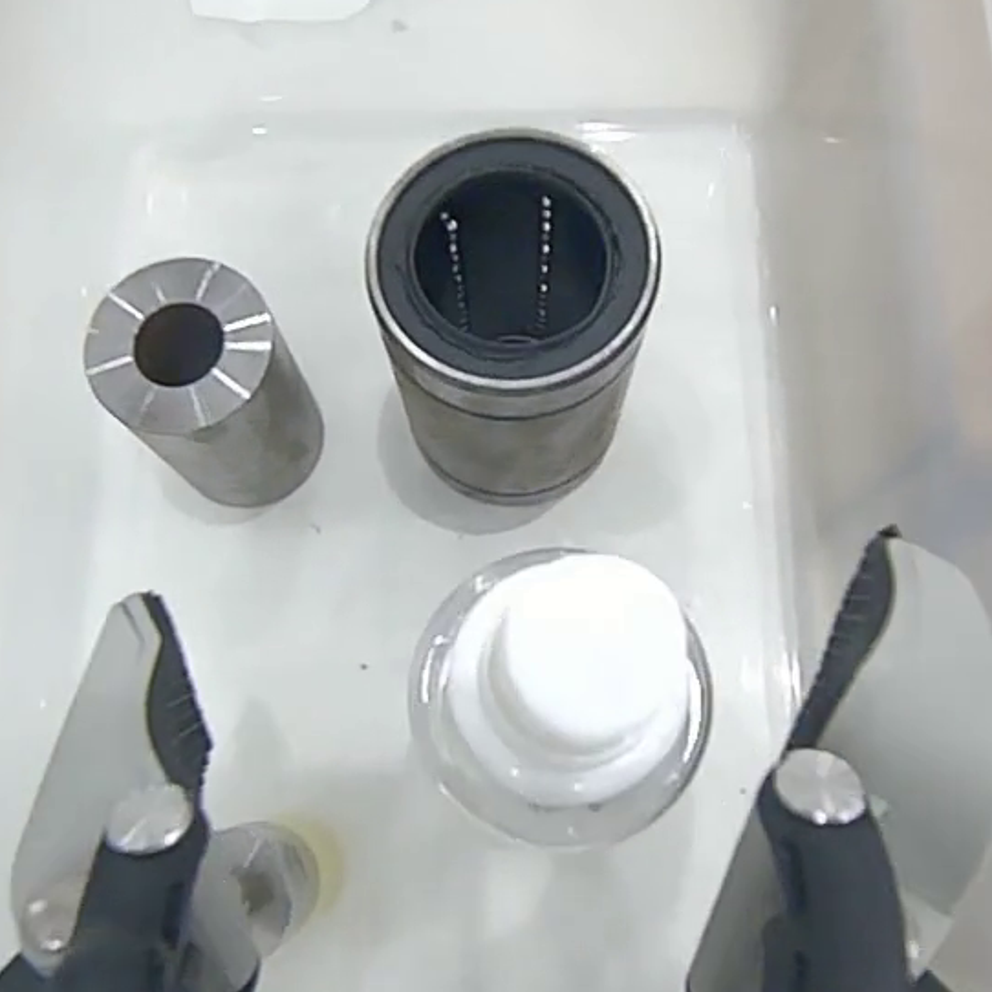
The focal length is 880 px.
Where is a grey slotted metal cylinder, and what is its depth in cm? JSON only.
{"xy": [183, 354], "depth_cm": 17.8}
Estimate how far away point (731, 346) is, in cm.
22.3
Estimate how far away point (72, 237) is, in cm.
22.9
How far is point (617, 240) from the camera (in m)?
0.151
